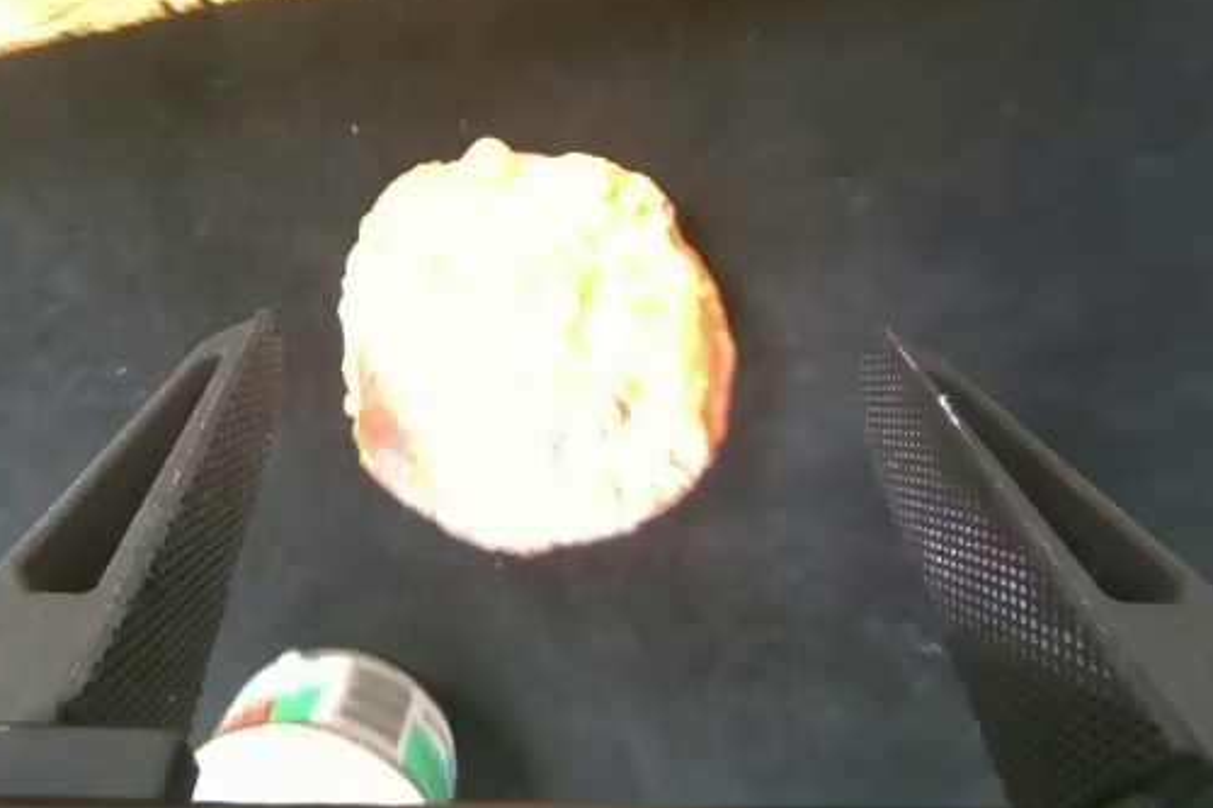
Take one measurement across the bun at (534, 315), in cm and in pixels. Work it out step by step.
True size ≈ 6.9 cm
Opposite edges: (522, 153), (552, 547)
Size in pixels = √((552 - 522)² + (547 - 153)²) = 395 px
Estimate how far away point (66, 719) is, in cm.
6.8
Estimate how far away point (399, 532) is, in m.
0.187
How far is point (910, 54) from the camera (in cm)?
15.6
